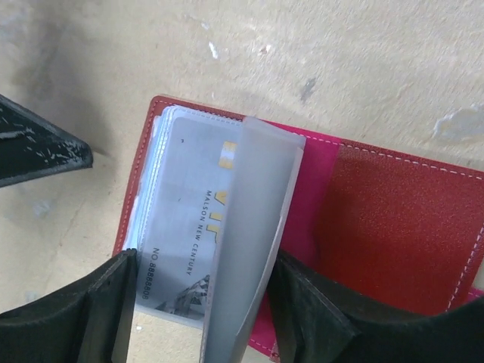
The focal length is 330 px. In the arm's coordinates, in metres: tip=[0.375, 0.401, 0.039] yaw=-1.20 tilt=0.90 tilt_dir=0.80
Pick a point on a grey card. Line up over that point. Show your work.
Grey card: at (184, 219)
Where the gripper would land: (203, 244)
Gap right in the picture ≈ -0.001 m
Gap up in the picture ≈ 0.013 m
Picture right, in the arm's axes = (cos(yaw), sin(yaw)) = (cos(-1.20), sin(-1.20)) = (0.362, -0.932)
Picture up, in the arm's axes = (-sin(yaw), cos(yaw)) = (0.932, 0.362)
Move = gap right × picture right + gap up × picture up = -0.001 × (0.362, -0.932) + 0.013 × (0.932, 0.362) = (0.012, 0.006) m
Target = tip + move = (0.375, 0.401) + (0.012, 0.006) = (0.387, 0.407) m
Distance to move = √(0.012² + 0.006²) = 0.013 m
Lined up to begin with (within 0.02 m)? 0.013 < 0.02, so yes
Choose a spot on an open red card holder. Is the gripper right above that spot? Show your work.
Open red card holder: at (411, 227)
Where the gripper would land: (203, 244)
Gap right in the picture ≈ 0.081 m
Gap up in the picture ≈ 0.010 m
Picture right, in the arm's axes = (cos(yaw), sin(yaw)) = (cos(-1.20), sin(-1.20)) = (0.362, -0.932)
Picture up, in the arm's axes = (-sin(yaw), cos(yaw)) = (0.932, 0.362)
Move = gap right × picture right + gap up × picture up = 0.081 × (0.362, -0.932) + 0.010 × (0.932, 0.362) = (0.039, -0.072) m
Target = tip + move = (0.375, 0.401) + (0.039, -0.072) = (0.414, 0.329) m
Distance to move = √(0.039² + (-0.072)²) = 0.082 m
Lined up (within 0.02 m)? 0.082 ≥ 0.02, so no
